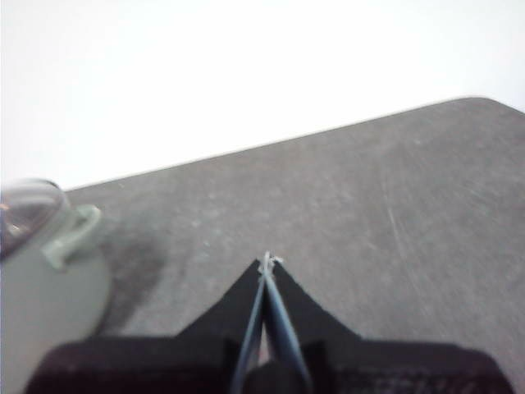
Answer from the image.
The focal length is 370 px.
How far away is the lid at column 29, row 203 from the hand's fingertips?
about 398 mm

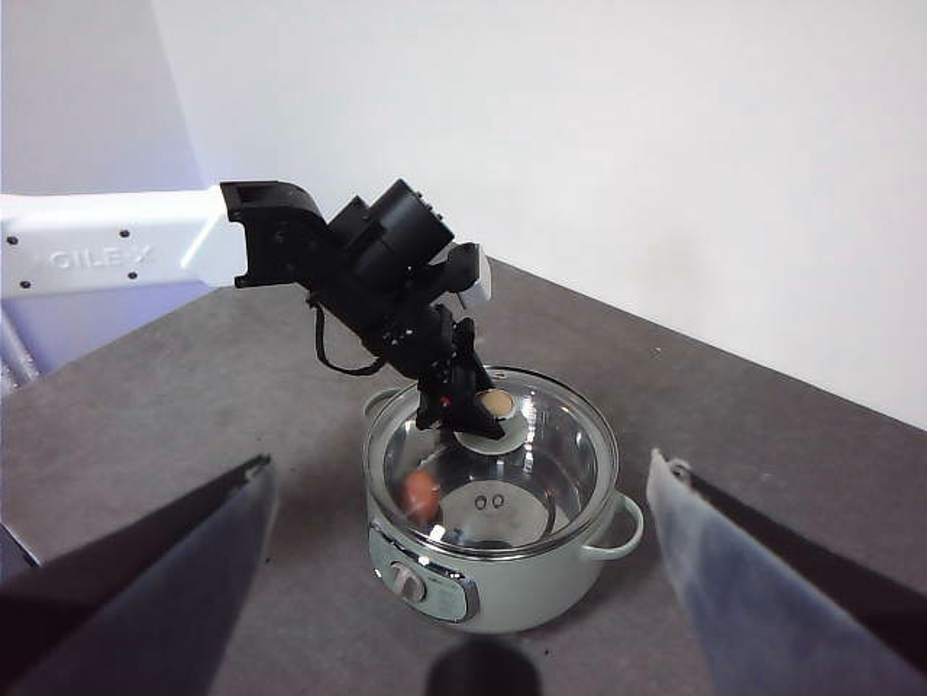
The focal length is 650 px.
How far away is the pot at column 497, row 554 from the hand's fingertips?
about 426 mm

